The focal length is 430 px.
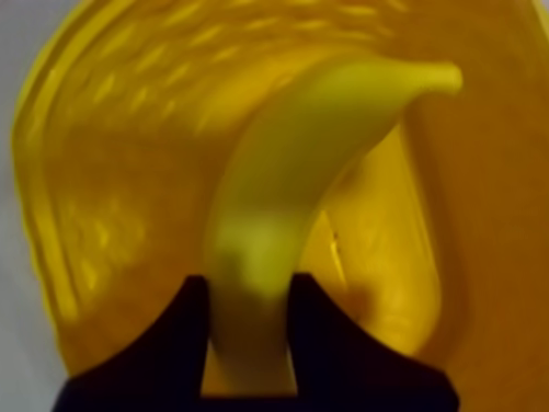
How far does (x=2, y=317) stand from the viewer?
0.902 feet

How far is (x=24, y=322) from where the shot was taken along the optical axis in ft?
0.89

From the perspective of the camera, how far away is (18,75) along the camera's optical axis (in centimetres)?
27.5

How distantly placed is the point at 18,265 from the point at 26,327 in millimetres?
47

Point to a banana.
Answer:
(301,186)

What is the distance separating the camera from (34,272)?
266mm

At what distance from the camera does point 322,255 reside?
0.21m

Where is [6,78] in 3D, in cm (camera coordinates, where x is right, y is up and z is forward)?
(-21.3, 10.4, 27.8)

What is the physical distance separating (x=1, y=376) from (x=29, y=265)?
0.356 feet

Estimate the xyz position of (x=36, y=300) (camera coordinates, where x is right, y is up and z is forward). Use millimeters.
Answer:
(-171, -69, 267)

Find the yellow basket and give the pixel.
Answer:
(93, 197)

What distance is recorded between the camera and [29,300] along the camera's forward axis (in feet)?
0.88

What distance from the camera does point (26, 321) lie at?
0.27 metres

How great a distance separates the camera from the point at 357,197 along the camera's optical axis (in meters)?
0.21

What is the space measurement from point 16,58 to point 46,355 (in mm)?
233
